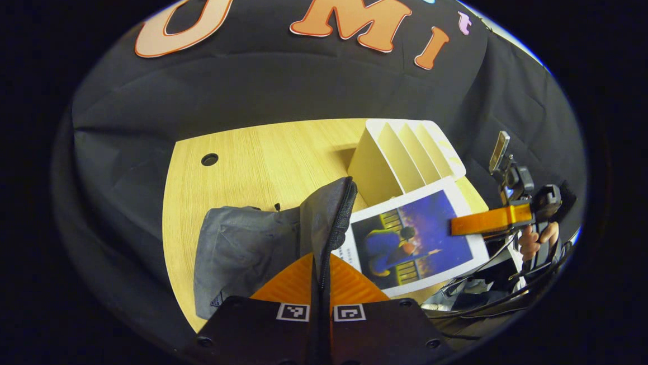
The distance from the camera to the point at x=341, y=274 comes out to 10.2 centimetres.
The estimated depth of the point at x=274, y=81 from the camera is 46.3 centimetres.
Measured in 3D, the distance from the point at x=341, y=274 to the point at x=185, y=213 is 45.5 centimetres.
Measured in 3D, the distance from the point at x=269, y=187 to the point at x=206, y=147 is 31.0 centimetres.
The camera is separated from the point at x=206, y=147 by 51.8 centimetres.
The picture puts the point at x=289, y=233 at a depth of 32.1 centimetres.
